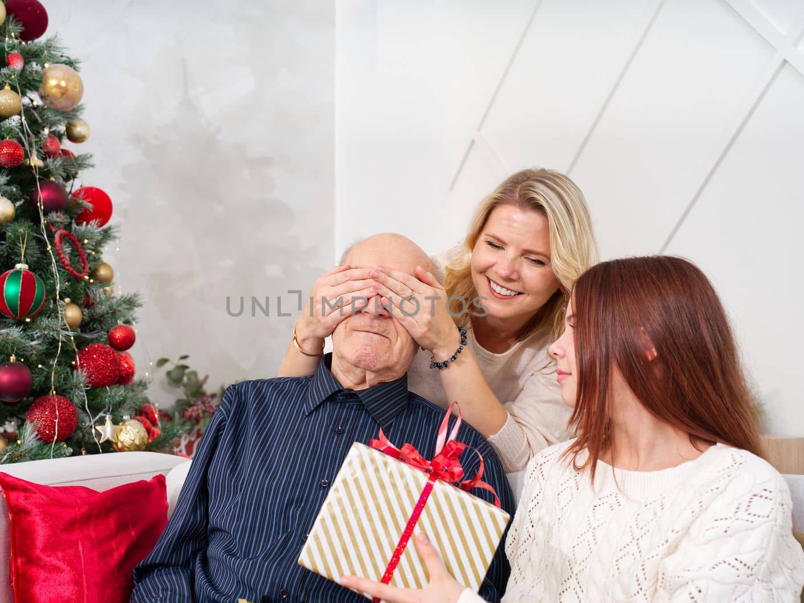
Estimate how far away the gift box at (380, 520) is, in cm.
121.5
